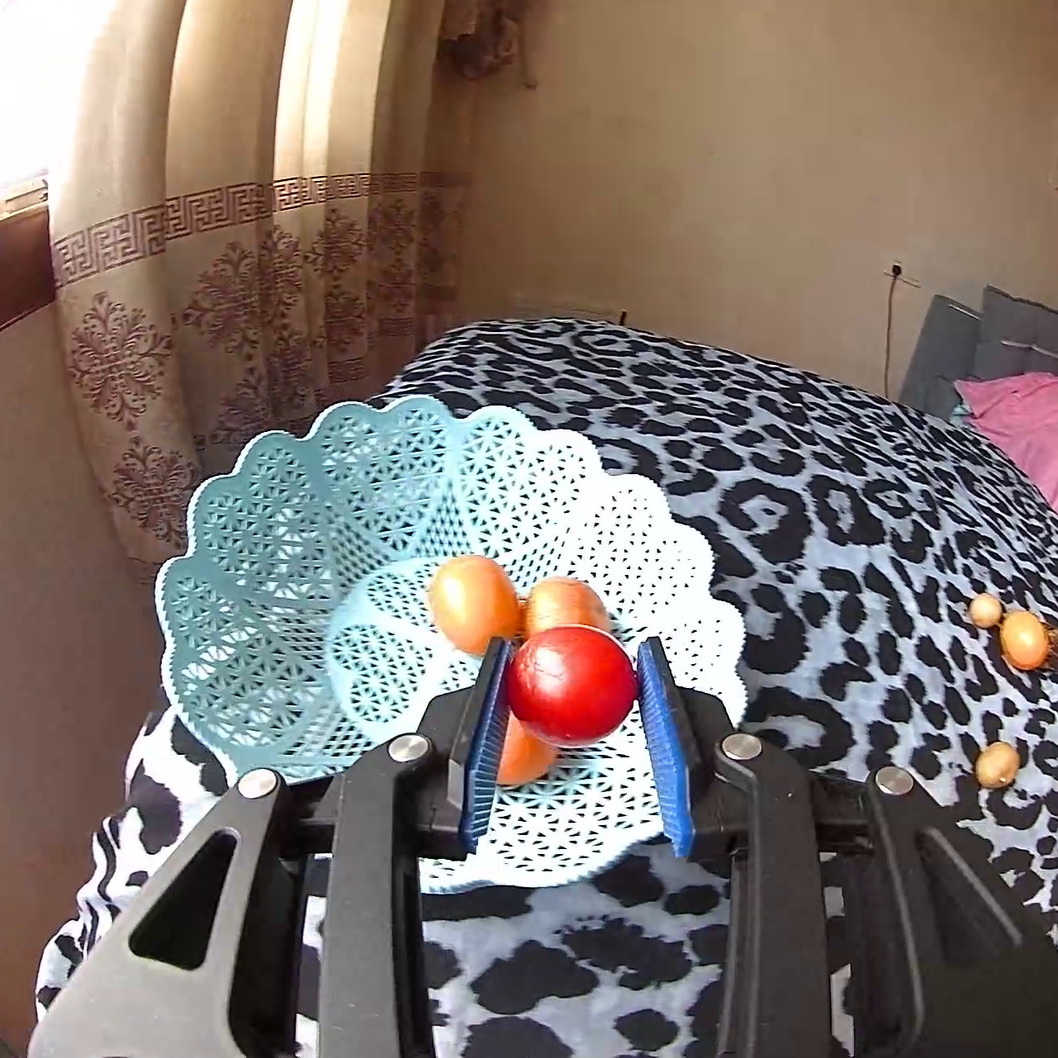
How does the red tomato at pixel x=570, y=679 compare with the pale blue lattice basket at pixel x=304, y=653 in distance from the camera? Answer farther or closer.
closer
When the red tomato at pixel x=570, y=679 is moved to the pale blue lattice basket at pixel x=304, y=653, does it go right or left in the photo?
left
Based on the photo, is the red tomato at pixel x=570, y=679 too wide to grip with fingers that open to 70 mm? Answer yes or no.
No
